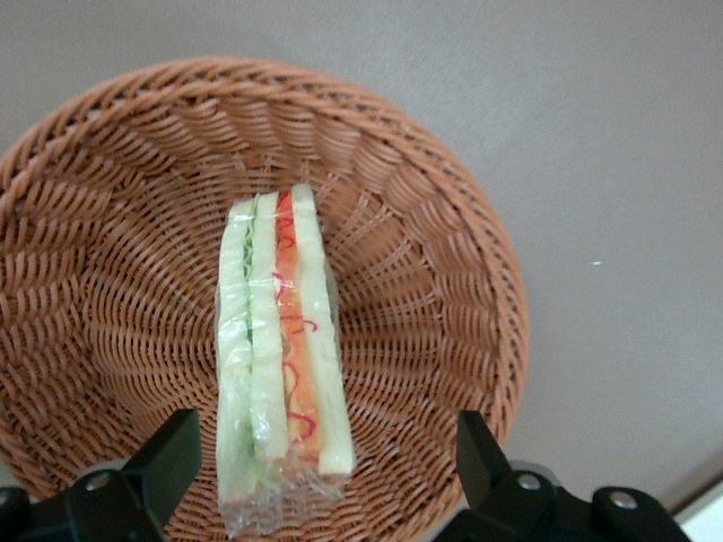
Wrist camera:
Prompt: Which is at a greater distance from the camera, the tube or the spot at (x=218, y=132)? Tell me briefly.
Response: This photo doesn't show any tube.

